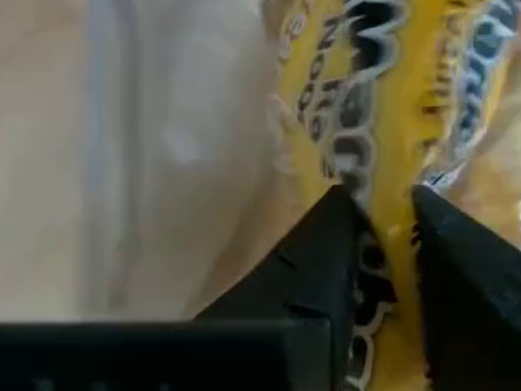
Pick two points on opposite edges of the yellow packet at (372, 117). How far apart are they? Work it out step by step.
Real span ≈ 4.5 cm
Edge pixels: (274, 102), (482, 134)
Span in pixels = sqrt((482 - 274)^2 + (134 - 102)^2) = 210 px
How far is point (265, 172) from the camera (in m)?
0.21
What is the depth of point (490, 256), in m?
0.07
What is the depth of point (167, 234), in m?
0.19
